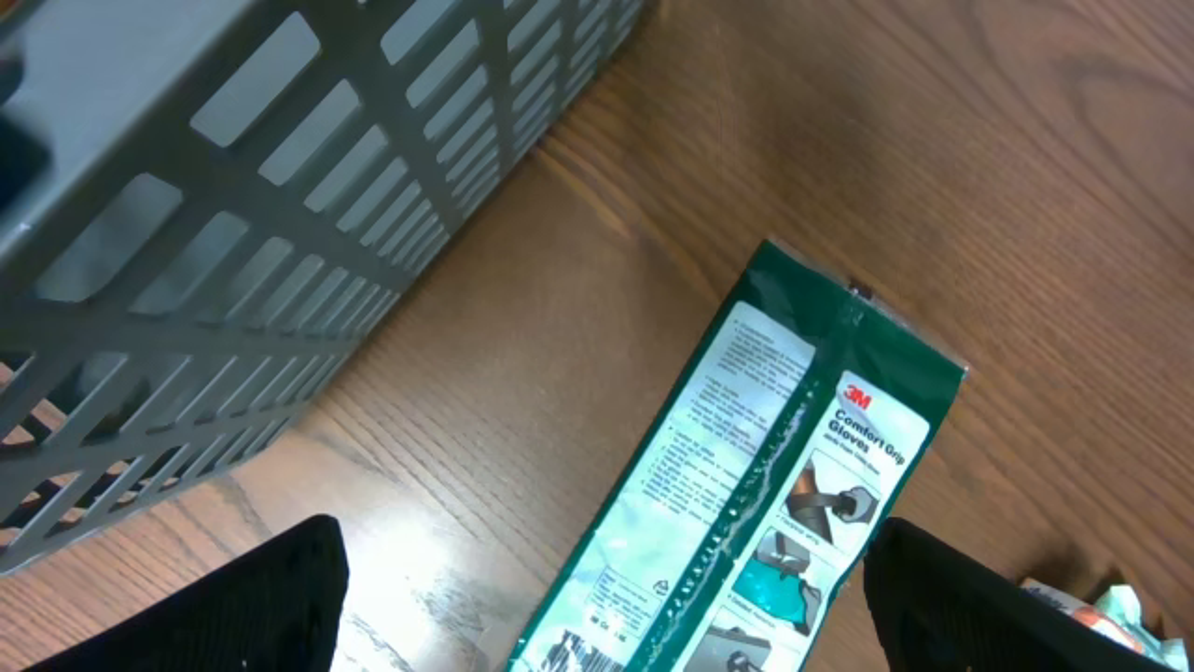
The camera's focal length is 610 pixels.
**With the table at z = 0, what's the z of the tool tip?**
0.241 meters

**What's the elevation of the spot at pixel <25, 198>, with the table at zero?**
0.254 meters

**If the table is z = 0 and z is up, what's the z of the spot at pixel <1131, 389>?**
0.000 meters

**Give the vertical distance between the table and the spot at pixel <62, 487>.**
0.179 meters

